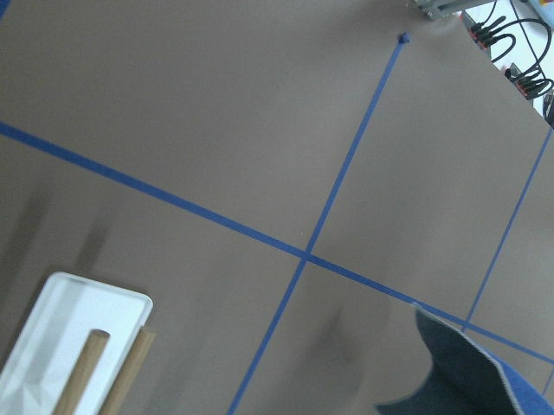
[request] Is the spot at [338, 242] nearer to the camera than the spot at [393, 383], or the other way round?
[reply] the spot at [338, 242]
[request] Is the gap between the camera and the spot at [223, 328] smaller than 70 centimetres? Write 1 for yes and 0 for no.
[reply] 1
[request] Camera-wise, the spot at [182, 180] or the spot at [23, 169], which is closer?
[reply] the spot at [23, 169]
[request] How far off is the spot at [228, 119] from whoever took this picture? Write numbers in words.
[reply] forty-four centimetres
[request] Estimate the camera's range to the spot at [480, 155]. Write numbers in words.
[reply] sixty-six centimetres
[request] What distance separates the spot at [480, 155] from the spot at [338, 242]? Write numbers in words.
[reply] thirty centimetres
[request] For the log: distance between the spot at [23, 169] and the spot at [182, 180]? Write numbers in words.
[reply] fifteen centimetres
